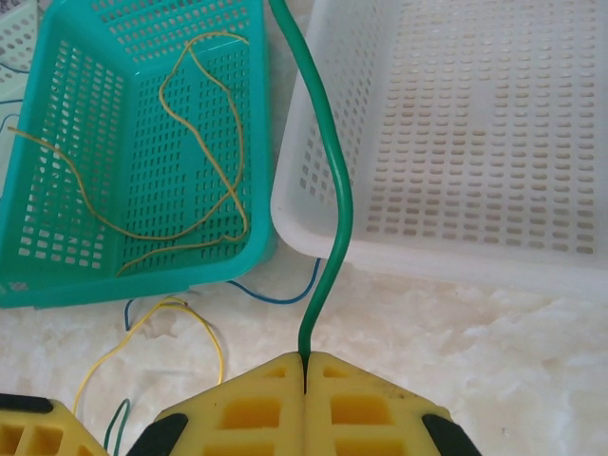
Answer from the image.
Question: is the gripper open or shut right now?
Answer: shut

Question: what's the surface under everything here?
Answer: It's a pale, mottled off-white surface.

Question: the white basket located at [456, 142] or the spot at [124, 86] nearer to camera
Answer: The white basket located at [456, 142].

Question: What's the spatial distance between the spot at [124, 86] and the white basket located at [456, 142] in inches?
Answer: About 16.0 in.

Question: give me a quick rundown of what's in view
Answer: A yellow gripper is holding a green wire near a teal basket with yellow wire in it and an empty white basket, with more loose wires lying around.

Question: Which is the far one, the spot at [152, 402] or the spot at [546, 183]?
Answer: The spot at [152, 402].

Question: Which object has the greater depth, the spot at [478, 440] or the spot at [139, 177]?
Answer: The spot at [139, 177].

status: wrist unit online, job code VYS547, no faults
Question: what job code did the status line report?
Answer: VYS547

